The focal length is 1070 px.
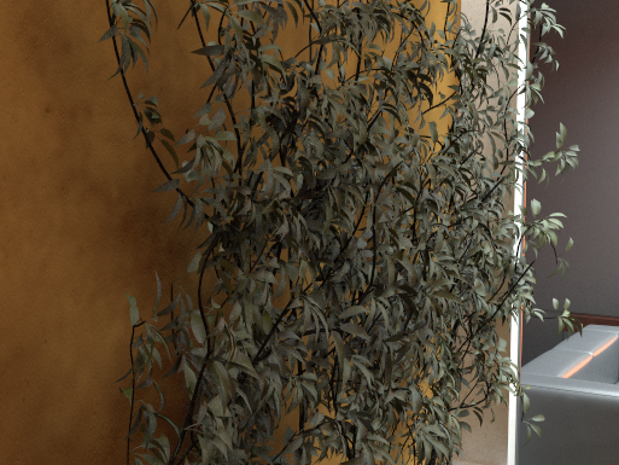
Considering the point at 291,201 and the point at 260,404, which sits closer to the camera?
the point at 260,404

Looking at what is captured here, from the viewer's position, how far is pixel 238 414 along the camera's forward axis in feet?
8.60

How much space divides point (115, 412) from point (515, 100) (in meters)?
2.55

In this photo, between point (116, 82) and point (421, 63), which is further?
point (421, 63)

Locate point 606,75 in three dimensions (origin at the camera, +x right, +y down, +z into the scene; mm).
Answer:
(2029, -1077, 7381)

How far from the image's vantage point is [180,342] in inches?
84.9

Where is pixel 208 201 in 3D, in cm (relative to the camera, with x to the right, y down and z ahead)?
(-23, -7, 241)

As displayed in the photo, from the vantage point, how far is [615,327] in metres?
6.59

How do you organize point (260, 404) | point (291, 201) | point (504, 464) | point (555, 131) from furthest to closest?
point (555, 131) > point (504, 464) > point (291, 201) > point (260, 404)

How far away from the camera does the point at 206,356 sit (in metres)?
1.96

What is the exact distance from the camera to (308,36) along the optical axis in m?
3.23

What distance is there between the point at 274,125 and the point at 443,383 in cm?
129

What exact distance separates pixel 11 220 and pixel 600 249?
19.6ft

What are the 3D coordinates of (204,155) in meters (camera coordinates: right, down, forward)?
(-0.21, -0.15, 2.11)

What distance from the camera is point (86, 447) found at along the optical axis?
237 cm

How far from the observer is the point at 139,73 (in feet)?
8.03

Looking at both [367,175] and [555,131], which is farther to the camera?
[555,131]

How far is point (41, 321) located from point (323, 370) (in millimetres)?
910

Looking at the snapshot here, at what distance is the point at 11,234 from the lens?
210cm

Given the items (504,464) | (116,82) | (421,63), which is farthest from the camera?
(504,464)

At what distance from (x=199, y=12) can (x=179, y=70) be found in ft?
0.58

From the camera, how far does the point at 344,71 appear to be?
330 cm

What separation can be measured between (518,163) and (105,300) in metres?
2.21
